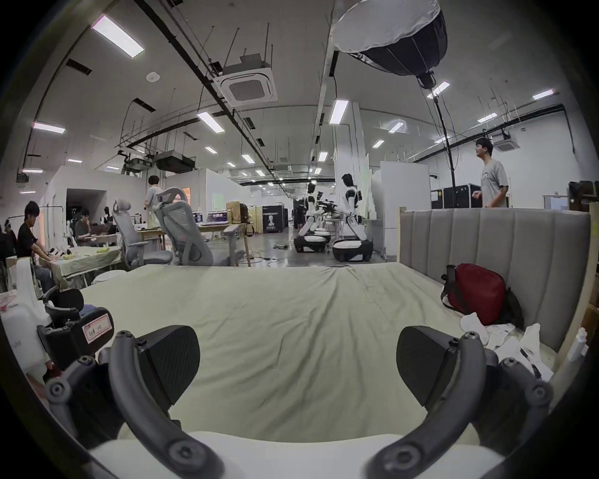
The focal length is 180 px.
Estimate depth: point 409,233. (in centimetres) 94.0 cm
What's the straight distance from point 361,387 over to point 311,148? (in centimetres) 766.0 cm
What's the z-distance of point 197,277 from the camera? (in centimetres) 89.5 cm
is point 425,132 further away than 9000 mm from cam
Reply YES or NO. NO
